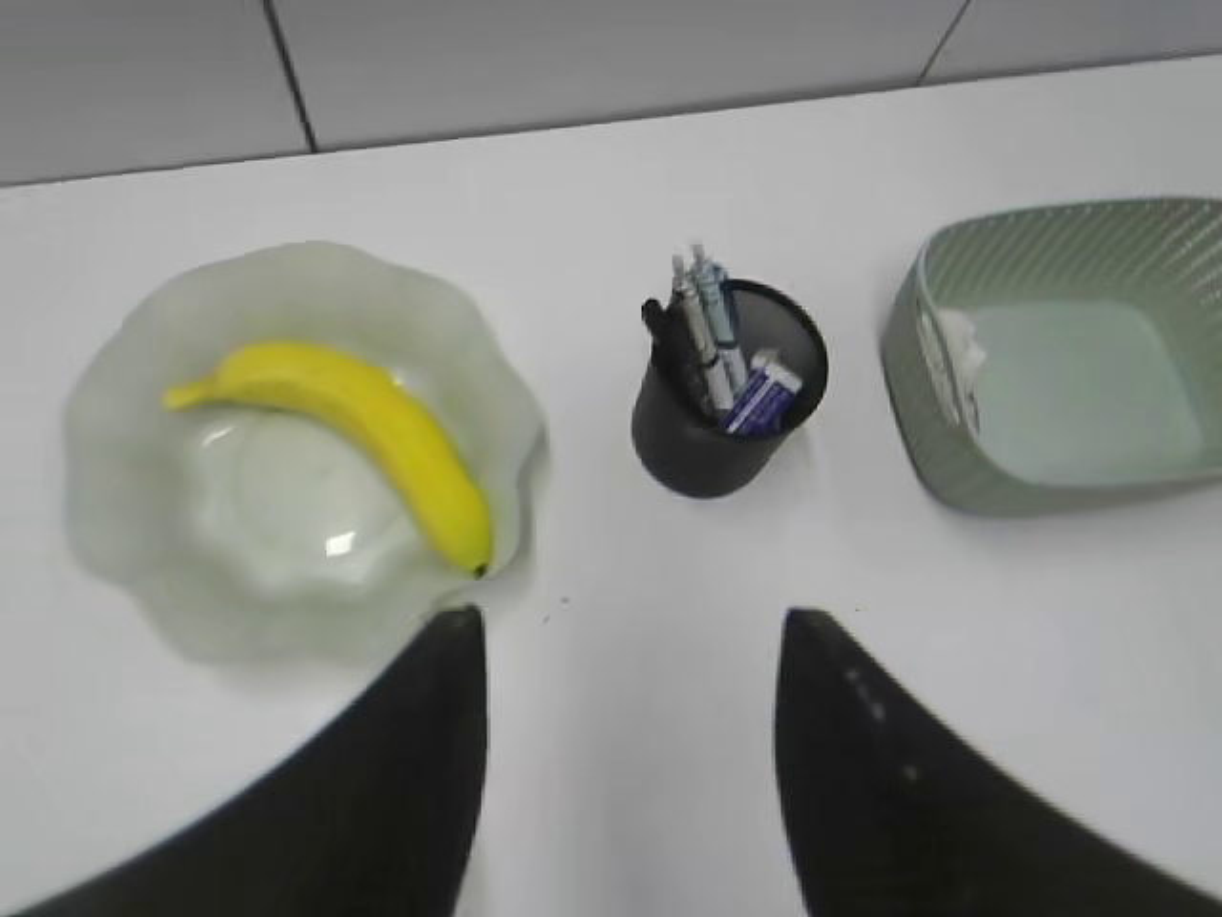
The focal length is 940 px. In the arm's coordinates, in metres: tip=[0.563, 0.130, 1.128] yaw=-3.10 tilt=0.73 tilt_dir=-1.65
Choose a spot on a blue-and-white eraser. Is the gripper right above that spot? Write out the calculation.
Blue-and-white eraser: at (762, 396)
Where the gripper would land: (533, 753)
Offset right in the picture ≈ 0.100 m
Offset up in the picture ≈ 0.160 m
Picture right, in the arm's axes = (cos(yaw), sin(yaw)) = (cos(-3.10), sin(-3.10)) = (-0.999, -0.042)
Picture up, in the arm's axes = (-sin(yaw), cos(yaw)) = (0.042, -0.999)
Move = offset right * picture right + offset up * picture up = 0.100 * (-0.999, -0.042) + 0.160 * (0.042, -0.999) = (-0.093, -0.164) m
Target = tip + move = (0.563, 0.130) + (-0.093, -0.164) = (0.470, -0.034) m
Length of the move = sqrt((-0.093)^2 + (-0.164)^2) = 0.189 m
Lined up (within 0.02 m)? 0.189 >= 0.02, so no
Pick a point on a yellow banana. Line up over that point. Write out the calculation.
Yellow banana: at (363, 430)
Where the gripper would land: (533, 753)
Offset right in the picture ≈ -0.092 m
Offset up in the picture ≈ 0.150 m
Picture right, in the arm's axes = (cos(yaw), sin(yaw)) = (cos(-3.10), sin(-3.10)) = (-0.999, -0.042)
Picture up, in the arm's axes = (-sin(yaw), cos(yaw)) = (0.042, -0.999)
Move = offset right * picture right + offset up * picture up = -0.092 * (-0.999, -0.042) + 0.150 * (0.042, -0.999) = (0.098, -0.146) m
Target = tip + move = (0.563, 0.130) + (0.098, -0.146) = (0.661, -0.016) m
Length of the move = sqrt(0.098^2 + (-0.146)^2) = 0.176 m
Lined up before moving (within 0.02 m)? 0.176 >= 0.02, so no
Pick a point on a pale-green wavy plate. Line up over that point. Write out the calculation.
Pale-green wavy plate: at (136, 553)
Where the gripper would land: (533, 753)
Offset right in the picture ≈ -0.188 m
Offset up in the picture ≈ 0.086 m
Picture right, in the arm's axes = (cos(yaw), sin(yaw)) = (cos(-3.10), sin(-3.10)) = (-0.999, -0.042)
Picture up, in the arm's axes = (-sin(yaw), cos(yaw)) = (0.042, -0.999)
Move = offset right * picture right + offset up * picture up = -0.188 * (-0.999, -0.042) + 0.086 * (0.042, -0.999) = (0.191, -0.078) m
Target = tip + move = (0.563, 0.130) + (0.191, -0.078) = (0.754, 0.052) m
Length of the move = sqrt(0.191^2 + (-0.078)^2) = 0.206 m
Lined up before moving (within 0.02 m)? 0.206 >= 0.02, so no
